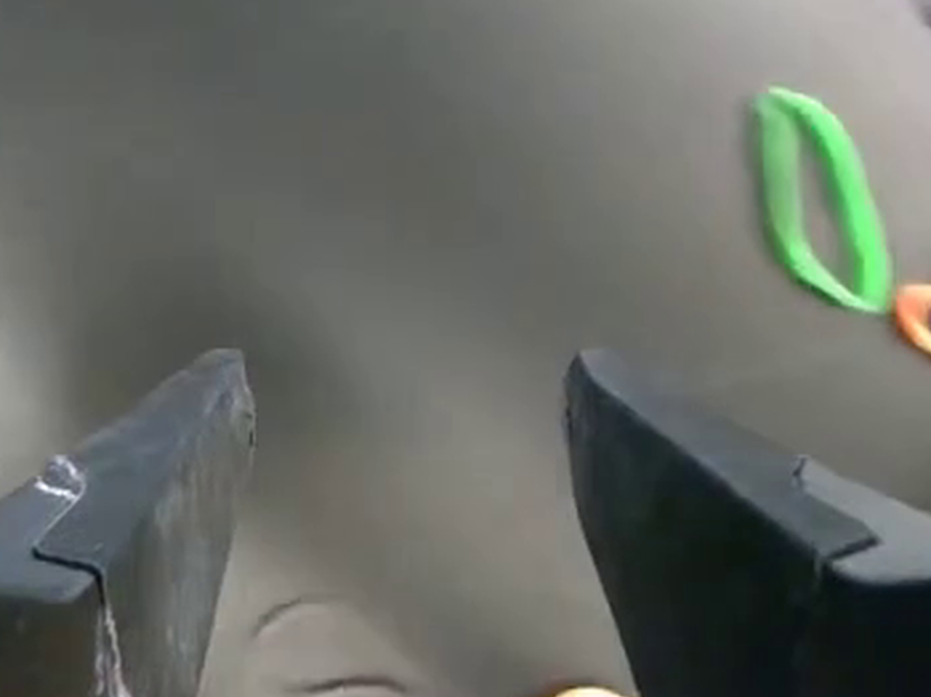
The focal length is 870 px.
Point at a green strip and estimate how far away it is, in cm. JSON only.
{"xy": [796, 118], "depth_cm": 29.6}
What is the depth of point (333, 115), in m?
0.267
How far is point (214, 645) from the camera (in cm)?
24.9
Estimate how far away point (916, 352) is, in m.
0.296
